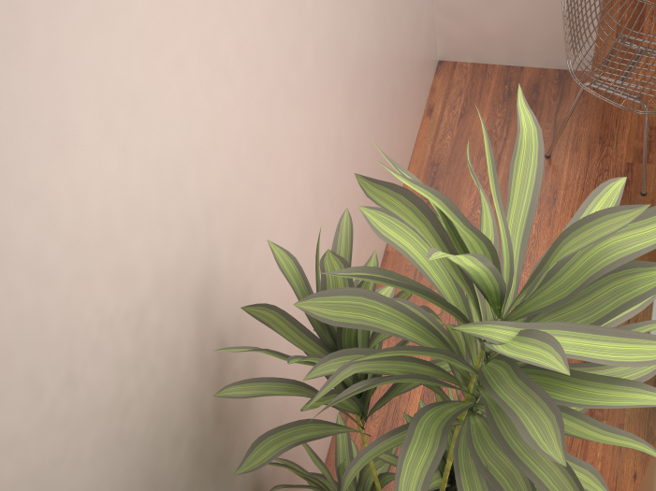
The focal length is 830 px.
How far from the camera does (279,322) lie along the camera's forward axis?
1699 millimetres

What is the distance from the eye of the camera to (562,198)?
349 cm

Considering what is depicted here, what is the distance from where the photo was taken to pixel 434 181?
12.0ft

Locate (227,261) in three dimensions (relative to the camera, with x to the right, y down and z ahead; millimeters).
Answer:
(-234, 40, 1973)

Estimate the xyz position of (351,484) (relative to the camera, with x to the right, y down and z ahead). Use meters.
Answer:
(0.06, 0.68, 2.28)

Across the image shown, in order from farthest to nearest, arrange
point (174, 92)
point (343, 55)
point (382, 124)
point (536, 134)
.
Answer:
point (382, 124), point (343, 55), point (174, 92), point (536, 134)

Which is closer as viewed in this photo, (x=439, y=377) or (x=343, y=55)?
(x=439, y=377)

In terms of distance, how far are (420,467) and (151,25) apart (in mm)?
913

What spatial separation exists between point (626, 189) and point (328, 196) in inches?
58.4

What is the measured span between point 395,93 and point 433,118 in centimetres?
57

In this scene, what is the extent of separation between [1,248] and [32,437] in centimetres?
31

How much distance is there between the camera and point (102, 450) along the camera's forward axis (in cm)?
151

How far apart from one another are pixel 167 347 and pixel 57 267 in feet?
1.40

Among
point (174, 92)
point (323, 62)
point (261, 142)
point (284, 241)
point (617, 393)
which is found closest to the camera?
point (617, 393)

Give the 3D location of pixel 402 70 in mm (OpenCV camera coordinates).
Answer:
(303, -689, 3418)

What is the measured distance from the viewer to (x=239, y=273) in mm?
2042

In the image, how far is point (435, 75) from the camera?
4.03 meters

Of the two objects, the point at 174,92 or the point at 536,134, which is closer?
the point at 536,134

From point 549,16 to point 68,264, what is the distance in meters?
2.90

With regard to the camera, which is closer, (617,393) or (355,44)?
(617,393)

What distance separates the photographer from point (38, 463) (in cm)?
134

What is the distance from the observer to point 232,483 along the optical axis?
2137mm

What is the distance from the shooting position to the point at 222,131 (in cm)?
188
